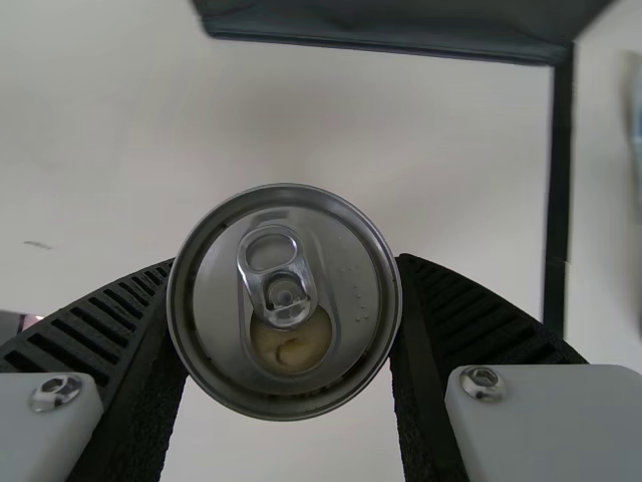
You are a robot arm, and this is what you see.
Q: What's the grasp width for the shiny metal tin seen at 339,260 (centimetres)?
A: 5.4
Q: How far into the scene is the shiny metal tin seen at 339,260, counting from the camera (centimetres)?
A: 9.5
